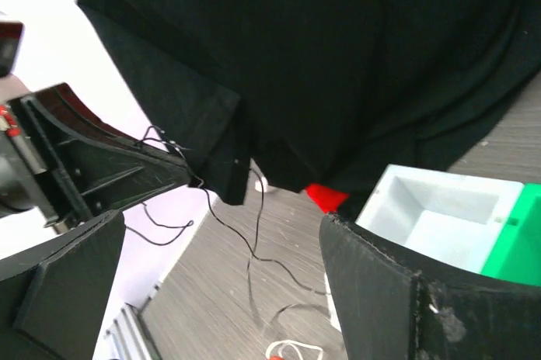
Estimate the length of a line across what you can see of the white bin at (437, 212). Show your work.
Real size: about 11.9 cm
Edge pixels: (378, 182), (500, 230)
Size in the image = sqrt((500 - 378)^2 + (230 - 182)^2) = 131 px
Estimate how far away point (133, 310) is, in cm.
77.9
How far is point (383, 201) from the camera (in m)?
0.354
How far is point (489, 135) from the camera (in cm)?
38.3
